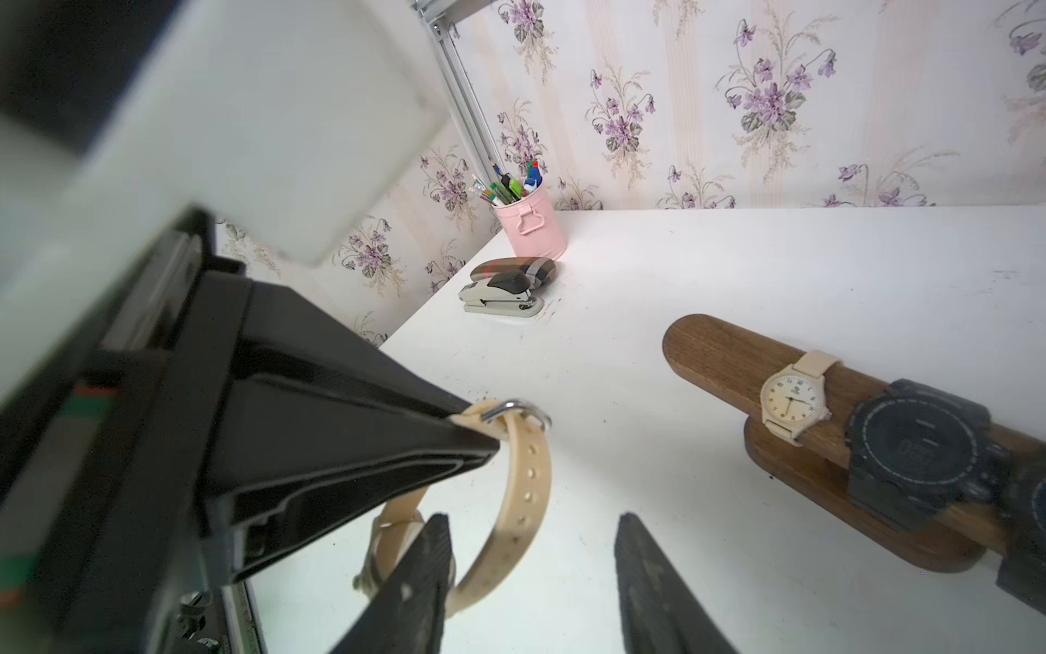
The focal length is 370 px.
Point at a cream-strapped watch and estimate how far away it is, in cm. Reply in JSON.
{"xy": [793, 389], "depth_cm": 21.9}
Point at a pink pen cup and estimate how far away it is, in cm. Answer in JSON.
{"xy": [528, 221], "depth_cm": 57.4}
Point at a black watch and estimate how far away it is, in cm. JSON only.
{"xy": [928, 459], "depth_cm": 17.0}
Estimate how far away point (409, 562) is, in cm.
7.5
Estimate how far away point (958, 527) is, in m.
0.165
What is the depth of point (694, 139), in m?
0.537
